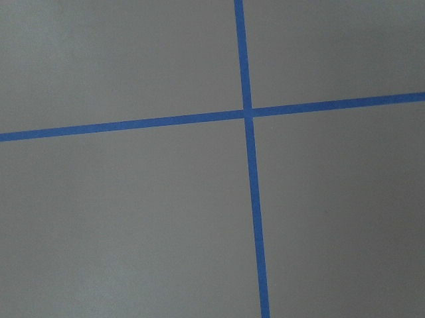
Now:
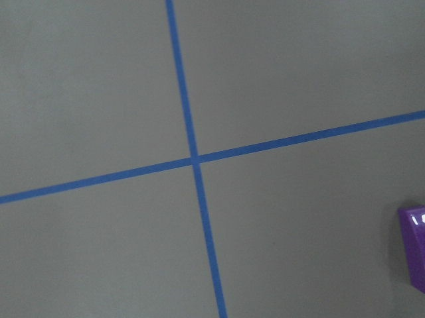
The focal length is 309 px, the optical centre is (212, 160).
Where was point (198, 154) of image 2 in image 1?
[252, 106]
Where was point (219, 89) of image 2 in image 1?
[284, 37]
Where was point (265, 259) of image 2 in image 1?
[312, 226]
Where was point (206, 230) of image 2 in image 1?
[252, 190]
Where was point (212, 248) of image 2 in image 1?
[256, 208]
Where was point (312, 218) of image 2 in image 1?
[369, 188]
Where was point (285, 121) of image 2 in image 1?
[354, 80]
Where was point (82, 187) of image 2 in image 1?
[123, 130]
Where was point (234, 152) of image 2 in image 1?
[292, 109]
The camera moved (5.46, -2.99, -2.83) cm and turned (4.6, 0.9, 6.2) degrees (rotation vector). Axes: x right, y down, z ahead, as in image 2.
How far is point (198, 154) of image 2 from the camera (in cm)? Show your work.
Match in image 1: (252, 106)
Lens distortion: small
Without the rotation = (252, 106) rotated by (-4.6, -0.9, -6.2) degrees = (242, 128)
Shift in x = 242 − 198 = 44 px
Pixels from centre = 242 − 212 = 30 px
Depth = (focal length × move right − pixels from centre × move ahead) / shift = (309 × 5.46 − 30 × (-2.83)) / 44 = (1687.14 − (-84.9)) / 44 = 1772.04 / 44 = 40.3 cm
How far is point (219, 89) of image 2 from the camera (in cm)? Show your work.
Match in image 1: (284, 37)
Lens distortion: small
Without the rotation = (284, 37) rotated by (-4.6, -0.9, -6.2) degrees = (265, 59)
Shift in x = 265 − 219 = 46 px
Pixels from centre = 265 − 212 = 53 px
Depth = (focal length × move right − pixels from centre × move ahead) / shift = (309 × 5.46 − 53 × (-2.83)) / 46 = (1687.14 − (-149.99)) / 46 = 1837.13 / 46 = 39.9 cm
